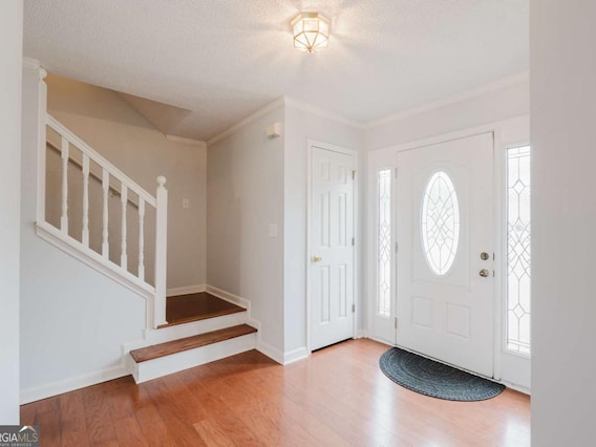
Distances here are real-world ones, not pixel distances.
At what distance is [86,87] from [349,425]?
4.43m

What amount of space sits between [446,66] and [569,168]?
5.40 feet

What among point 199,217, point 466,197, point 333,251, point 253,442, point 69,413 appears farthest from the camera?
point 199,217

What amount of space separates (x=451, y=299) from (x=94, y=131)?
4.37 meters

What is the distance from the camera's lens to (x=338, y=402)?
7.02 ft

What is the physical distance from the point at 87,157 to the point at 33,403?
1.89 m

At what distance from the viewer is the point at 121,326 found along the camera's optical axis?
2598mm

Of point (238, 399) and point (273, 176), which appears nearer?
point (238, 399)

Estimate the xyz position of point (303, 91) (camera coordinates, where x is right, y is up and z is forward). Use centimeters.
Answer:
(6, 119, 266)

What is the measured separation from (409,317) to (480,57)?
7.63 ft

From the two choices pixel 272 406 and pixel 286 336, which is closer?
pixel 272 406

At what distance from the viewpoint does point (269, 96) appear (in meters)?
2.76

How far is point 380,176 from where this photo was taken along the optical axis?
3271 millimetres

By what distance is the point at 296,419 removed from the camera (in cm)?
196

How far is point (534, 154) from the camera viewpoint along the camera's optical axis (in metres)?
0.97

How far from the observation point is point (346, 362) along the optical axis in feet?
9.11

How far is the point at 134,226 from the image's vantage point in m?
3.91

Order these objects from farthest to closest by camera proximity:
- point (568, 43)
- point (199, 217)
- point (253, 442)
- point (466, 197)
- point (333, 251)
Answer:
point (199, 217) > point (333, 251) > point (466, 197) > point (253, 442) > point (568, 43)

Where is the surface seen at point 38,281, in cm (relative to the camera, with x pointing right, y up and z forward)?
(-193, -43, 229)

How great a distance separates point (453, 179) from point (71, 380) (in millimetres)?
3586

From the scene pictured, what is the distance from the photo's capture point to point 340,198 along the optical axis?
10.6 ft

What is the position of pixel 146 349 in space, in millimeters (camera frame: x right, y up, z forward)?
(-1312, -1099, 2629)
